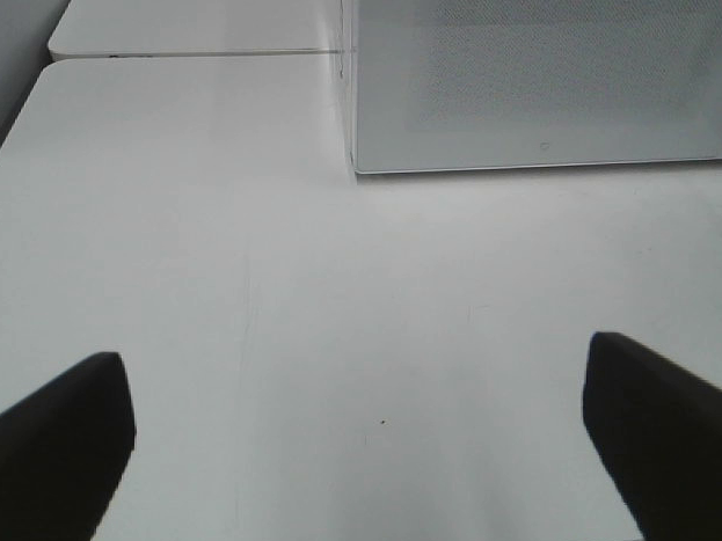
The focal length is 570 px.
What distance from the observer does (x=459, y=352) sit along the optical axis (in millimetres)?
391

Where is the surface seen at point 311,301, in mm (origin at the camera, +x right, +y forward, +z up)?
(-36, 419, -23)

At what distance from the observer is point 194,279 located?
43.2 centimetres

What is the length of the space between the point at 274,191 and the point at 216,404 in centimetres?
20.3

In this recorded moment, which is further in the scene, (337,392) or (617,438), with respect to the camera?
(337,392)

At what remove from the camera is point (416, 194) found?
493 mm

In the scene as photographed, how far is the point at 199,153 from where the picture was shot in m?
0.53

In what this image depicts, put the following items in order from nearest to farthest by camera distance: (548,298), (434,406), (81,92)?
(434,406) → (548,298) → (81,92)

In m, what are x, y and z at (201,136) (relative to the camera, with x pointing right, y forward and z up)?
(-0.155, 0.550, 0.130)

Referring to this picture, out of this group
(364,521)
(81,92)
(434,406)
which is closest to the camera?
(364,521)

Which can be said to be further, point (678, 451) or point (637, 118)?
point (637, 118)

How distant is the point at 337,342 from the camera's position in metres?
0.40

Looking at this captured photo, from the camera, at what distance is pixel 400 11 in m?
0.37

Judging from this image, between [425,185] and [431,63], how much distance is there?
11.7cm

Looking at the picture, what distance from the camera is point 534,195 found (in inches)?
19.36

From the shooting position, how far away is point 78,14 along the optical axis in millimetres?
709

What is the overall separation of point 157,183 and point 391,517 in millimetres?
342

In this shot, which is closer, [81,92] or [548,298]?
[548,298]

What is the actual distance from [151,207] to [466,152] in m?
0.27

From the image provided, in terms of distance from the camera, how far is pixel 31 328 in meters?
0.40

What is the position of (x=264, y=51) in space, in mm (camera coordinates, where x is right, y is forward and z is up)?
(-111, 655, 254)

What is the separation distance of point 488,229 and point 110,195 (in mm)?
323

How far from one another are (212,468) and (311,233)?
0.20 metres
